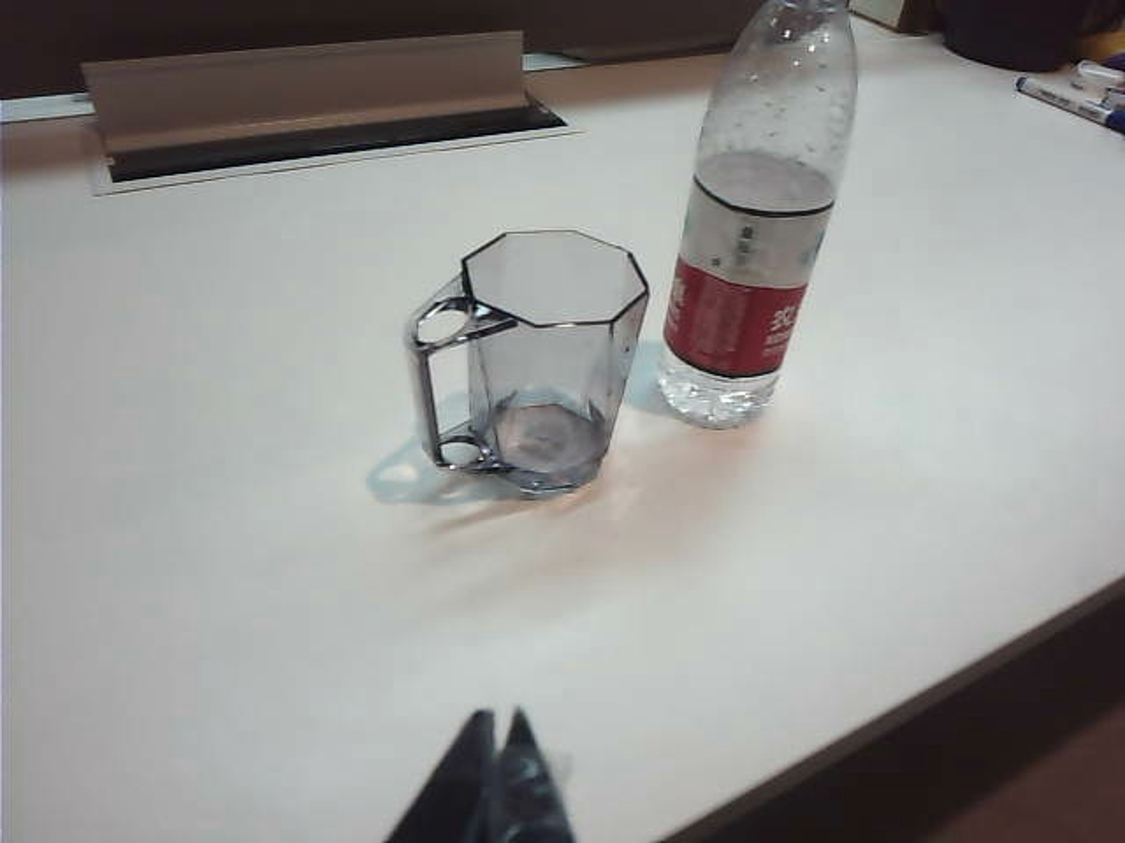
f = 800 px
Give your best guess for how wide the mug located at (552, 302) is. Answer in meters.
roughly 0.097 meters
